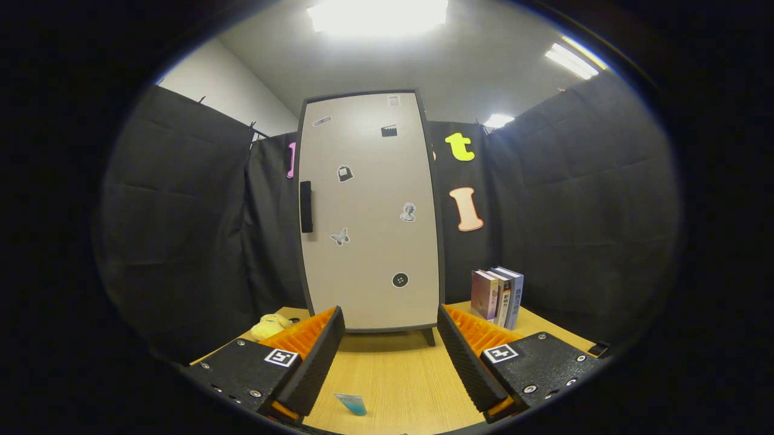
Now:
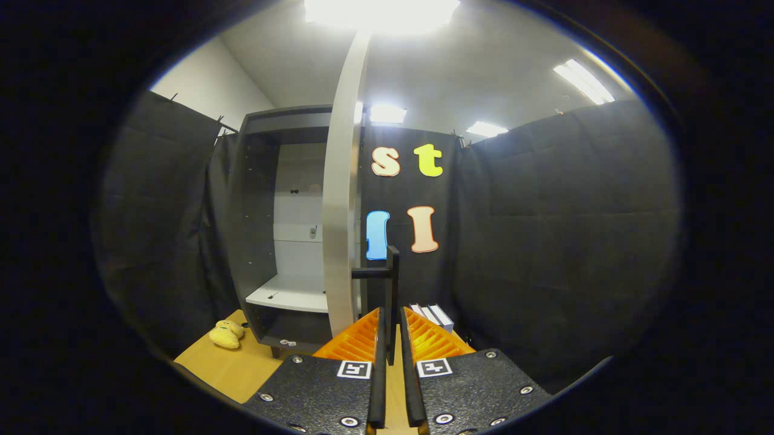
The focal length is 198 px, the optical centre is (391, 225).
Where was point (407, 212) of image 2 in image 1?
[450, 194]
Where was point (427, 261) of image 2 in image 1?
[474, 239]
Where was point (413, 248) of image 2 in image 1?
[460, 227]
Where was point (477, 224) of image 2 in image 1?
[515, 198]
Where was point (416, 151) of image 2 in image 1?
[447, 140]
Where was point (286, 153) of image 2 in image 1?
hidden
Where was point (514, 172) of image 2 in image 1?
[538, 146]
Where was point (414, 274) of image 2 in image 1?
[463, 253]
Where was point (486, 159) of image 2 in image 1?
[511, 140]
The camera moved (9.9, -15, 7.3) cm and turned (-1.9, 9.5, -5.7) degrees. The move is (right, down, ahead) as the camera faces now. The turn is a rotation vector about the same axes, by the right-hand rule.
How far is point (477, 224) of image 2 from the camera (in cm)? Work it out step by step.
Match in image 1: (515, 198)
Lens distortion: too large to triangulate
Estimated depth ~ 106.3 cm
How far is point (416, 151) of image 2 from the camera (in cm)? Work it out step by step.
Match in image 1: (447, 140)
Lens distortion: too large to triangulate
Estimated depth ~ 122.1 cm
